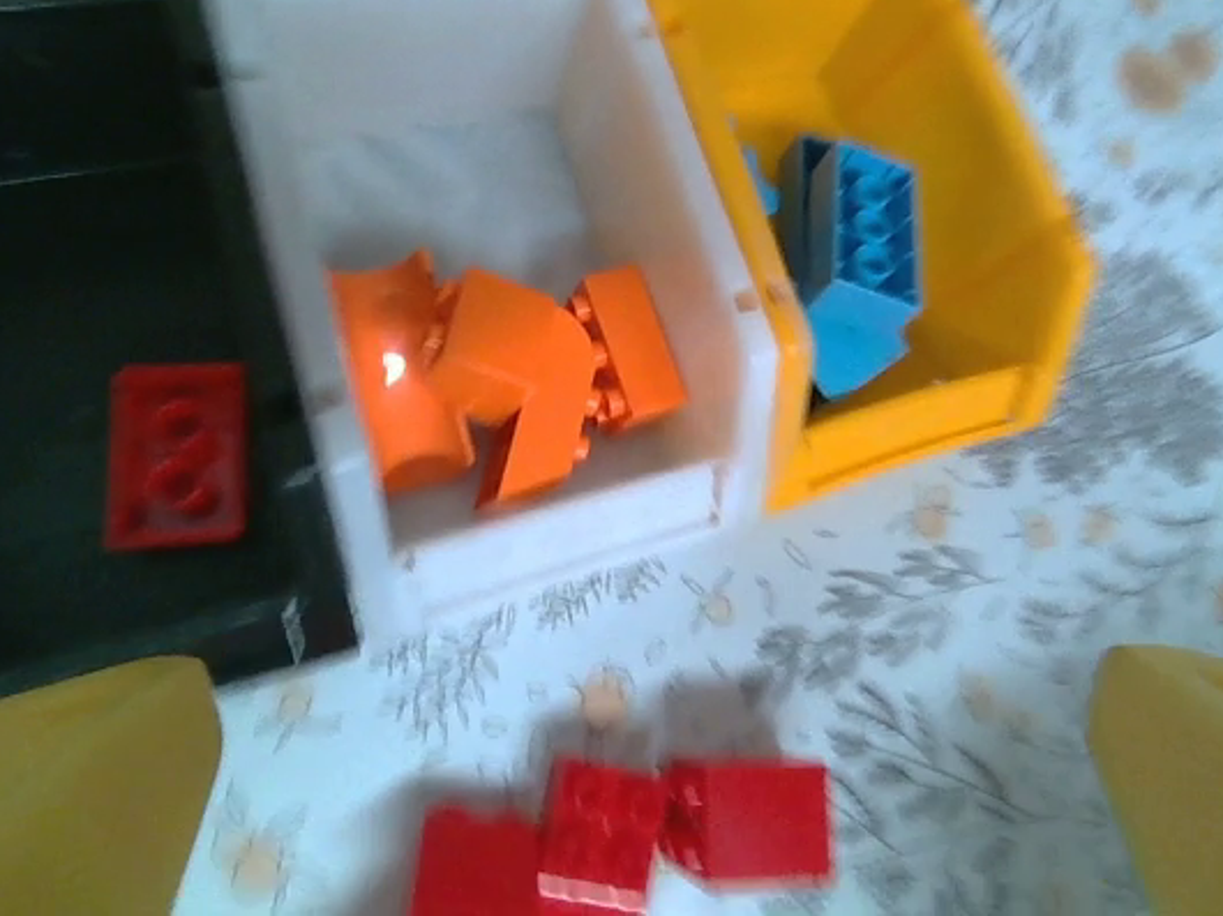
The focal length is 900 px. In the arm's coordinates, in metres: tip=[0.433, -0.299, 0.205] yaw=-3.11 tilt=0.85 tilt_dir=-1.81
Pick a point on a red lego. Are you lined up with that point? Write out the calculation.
Red lego: pixel (181, 455)
Where the gripper would land if it went straight down: (464, 698)
Offset right in the image: about -0.083 m
Offset up in the image: about 0.063 m
Image right, in the arm's axes = (cos(yaw), sin(yaw)) = (cos(-3.11), sin(-3.11)) = (-1.000, -0.032)
Image up, in the arm's axes = (-sin(yaw), cos(yaw)) = (0.032, -1.000)
Move = offset right * image right + offset up * image up = -0.083 * (-1.000, -0.032) + 0.063 * (0.032, -1.000) = (0.085, -0.060) m
New position = tip + move = (0.433, -0.299) + (0.085, -0.060) = (0.518, -0.359) m
Distance to move = sqrt(0.085^2 + (-0.060)^2) = 0.104 m
Lined up (within 0.02 m)? 0.104 >= 0.02, so no
